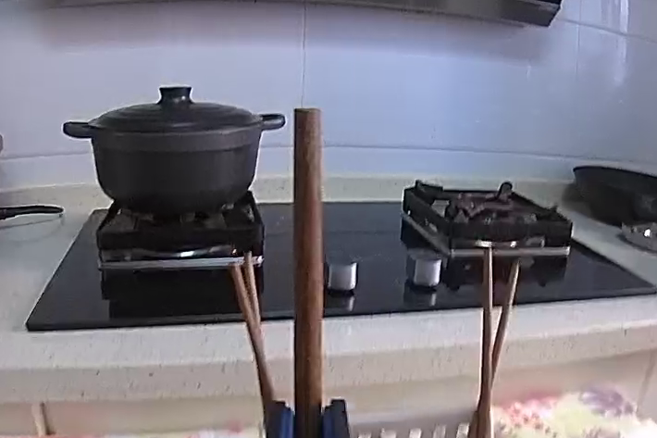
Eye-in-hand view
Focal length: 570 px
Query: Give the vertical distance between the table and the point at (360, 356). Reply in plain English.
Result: Its height is 91 mm.
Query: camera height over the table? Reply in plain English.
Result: The camera is at 361 mm.
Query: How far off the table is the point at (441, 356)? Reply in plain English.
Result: Its height is 84 mm.
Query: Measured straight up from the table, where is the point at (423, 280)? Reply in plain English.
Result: It's 115 mm up.
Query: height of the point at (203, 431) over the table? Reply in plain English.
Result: It's 0 mm up.
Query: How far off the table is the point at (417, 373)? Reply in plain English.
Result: Its height is 66 mm.
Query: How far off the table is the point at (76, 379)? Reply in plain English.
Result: Its height is 82 mm.
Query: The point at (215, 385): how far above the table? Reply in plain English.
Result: It's 71 mm up.
